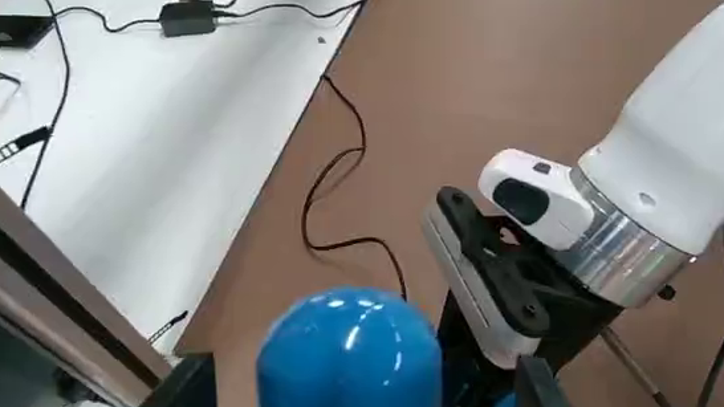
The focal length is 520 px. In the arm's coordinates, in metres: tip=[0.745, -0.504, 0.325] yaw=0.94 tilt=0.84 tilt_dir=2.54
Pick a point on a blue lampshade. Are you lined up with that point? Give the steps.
Blue lampshade: pixel (350, 394)
Where the gripper would land, going straight down: (369, 362)
Offset right in the picture ≈ 0.001 m
Offset up in the picture ≈ -0.023 m
Picture right, in the arm's axes = (cos(yaw), sin(yaw)) = (cos(0.94), sin(0.94)) = (0.590, 0.808)
Picture up, in the arm's axes = (-sin(yaw), cos(yaw)) = (-0.808, 0.590)
Move = offset right × picture right + offset up × picture up = 0.001 × (0.590, 0.808) + (-0.023) × (-0.808, 0.590) = (0.019, -0.013) m
Goal = tip + move = (0.745, -0.504) + (0.019, -0.013) = (0.764, -0.517) m
Distance to move = √(0.019² + (-0.013)²) = 0.023 m
Lined up (within 0.02 m)? 0.023 ≥ 0.02, so no
